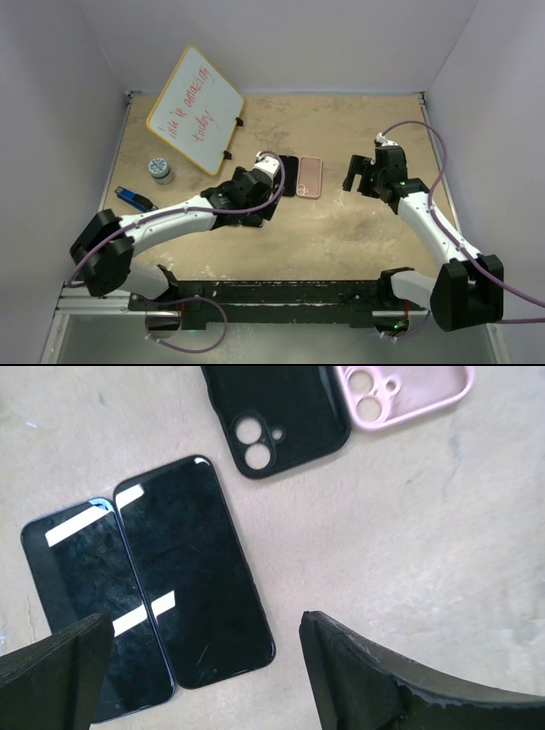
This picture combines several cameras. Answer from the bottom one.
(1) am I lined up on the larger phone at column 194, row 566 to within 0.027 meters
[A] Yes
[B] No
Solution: B
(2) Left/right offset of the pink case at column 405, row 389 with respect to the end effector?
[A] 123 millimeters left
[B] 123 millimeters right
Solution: B
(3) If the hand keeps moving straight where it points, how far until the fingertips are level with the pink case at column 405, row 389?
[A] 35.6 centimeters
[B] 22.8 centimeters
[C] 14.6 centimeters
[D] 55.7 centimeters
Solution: C
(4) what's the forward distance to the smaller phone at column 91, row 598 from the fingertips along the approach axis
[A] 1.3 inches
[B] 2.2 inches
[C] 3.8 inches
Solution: B
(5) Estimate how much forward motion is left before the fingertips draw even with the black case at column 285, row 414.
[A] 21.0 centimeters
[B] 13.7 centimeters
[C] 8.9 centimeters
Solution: B
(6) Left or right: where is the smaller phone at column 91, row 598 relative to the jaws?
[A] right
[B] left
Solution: B
